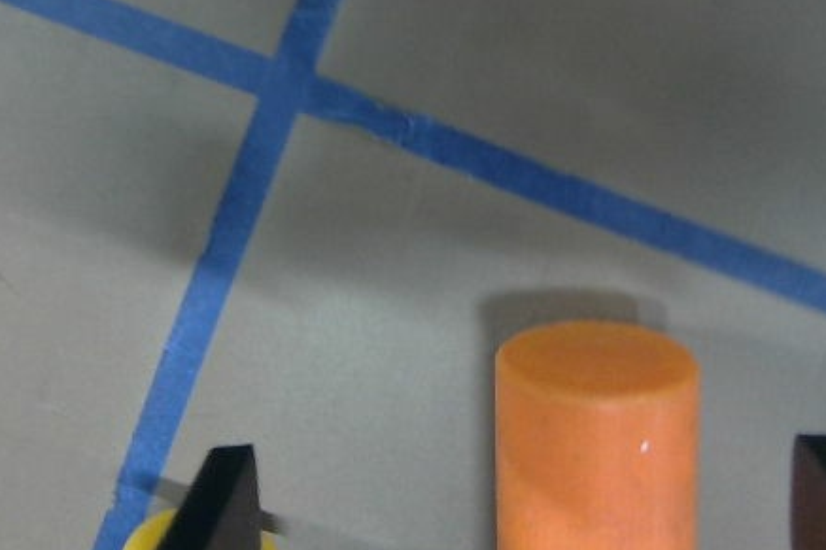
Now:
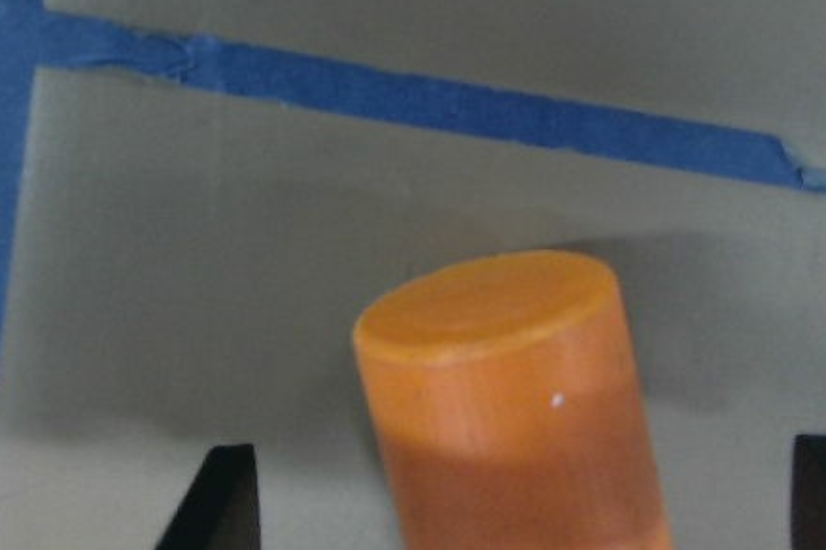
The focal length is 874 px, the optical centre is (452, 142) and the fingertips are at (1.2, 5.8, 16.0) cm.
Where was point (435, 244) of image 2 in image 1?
[559, 300]
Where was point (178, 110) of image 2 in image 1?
[393, 164]
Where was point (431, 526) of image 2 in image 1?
[530, 512]
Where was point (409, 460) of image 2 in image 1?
[520, 455]
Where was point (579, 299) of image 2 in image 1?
[671, 378]
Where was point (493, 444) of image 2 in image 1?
[590, 467]
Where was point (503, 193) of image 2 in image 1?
[619, 275]
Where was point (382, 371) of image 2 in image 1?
[514, 389]
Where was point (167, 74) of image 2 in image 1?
[391, 137]
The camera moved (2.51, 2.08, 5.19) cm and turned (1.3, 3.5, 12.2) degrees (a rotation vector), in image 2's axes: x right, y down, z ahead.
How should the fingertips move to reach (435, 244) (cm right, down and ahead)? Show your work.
Match in image 1: (559, 300)
Lens distortion: small
Without the rotation = (559, 300) rotated by (-1.3, -3.5, -12.2) degrees = (539, 299)
Shift in x = 539 - 435 = 104 px
Pixels from centre = 539 - 452 = 87 px
Depth = (focal length * move right - pixels from centre * move ahead) / shift = (874 * 2.51 - 87 * 5.19) / 104 = (2193.74 - 451.53) / 104 = 1742.21 / 104 = 16.8 cm
Right of the camera = (x - centre x) * depth / focal length = (435 - 452) * 16.8 / 874 = -0.3 cm
Down from the camera = (y - centre y) * depth / focal length = (244 - 142) * 16.8 / 874 = 2.0 cm
From the fingertips = (right, down, depth) - fingertips = (-0.3, 2.0, 16.8) - (1.2, 5.8, 16.0) = (-1.5, -3.8, 0.8) cm
Between the fingers? no
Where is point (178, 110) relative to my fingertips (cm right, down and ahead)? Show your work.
Match in image 1: (393, 164)
Lens distortion: small
Without the rotation = (393, 164) rotated by (-1.3, -3.5, -12.2) degrees = (348, 202)
Shift in x = 348 - 178 = 170 px
Pixels from centre = 348 - 452 = -104 px
Depth = (focal length * move right - pixels from centre * move ahead) / shift = (874 * 2.51 - (-104) * 5.19) / 170 = (2193.74 - (-539.76)) / 170 = 2733.5 / 170 = 16.1 cm
Right of the camera = (x - centre x) * depth / focal length = (178 - 452) * 16.1 / 874 = -5.0 cm
Down from the camera = (y - centre y) * depth / focal length = (110 - 142) * 16.1 / 874 = -0.6 cm
From the fingertips = (right, down, depth) - fingertips = (-5.0, -0.6, 16.1) - (1.2, 5.8, 16.0) = (-6.2, -6.4, 0.1) cm
Between the fingers? no
